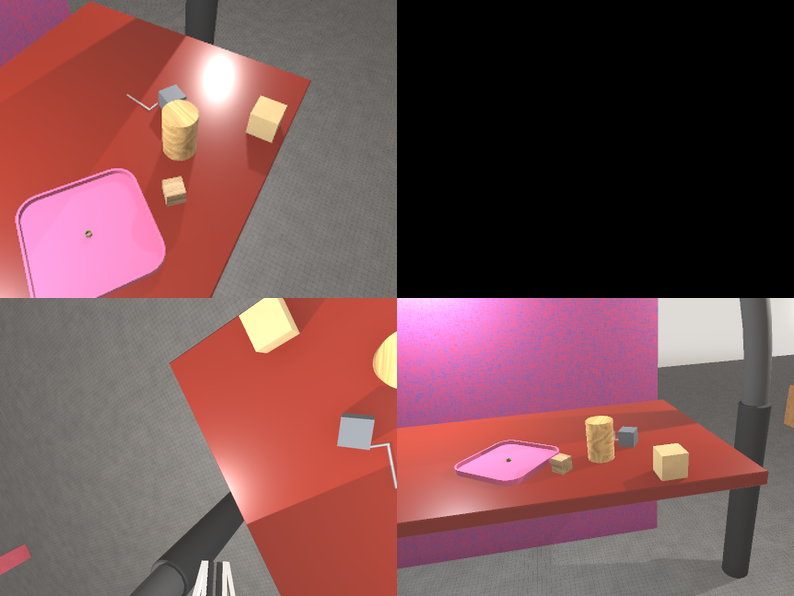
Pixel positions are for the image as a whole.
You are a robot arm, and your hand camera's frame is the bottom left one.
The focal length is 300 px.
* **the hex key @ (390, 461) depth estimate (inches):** 15.1
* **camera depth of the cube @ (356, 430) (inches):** 14.4
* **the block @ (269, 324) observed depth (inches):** 14.7
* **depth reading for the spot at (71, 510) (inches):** 68.3
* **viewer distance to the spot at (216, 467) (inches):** 48.3
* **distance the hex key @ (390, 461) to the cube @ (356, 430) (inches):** 2.8
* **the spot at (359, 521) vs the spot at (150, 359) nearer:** spot at (359, 521)
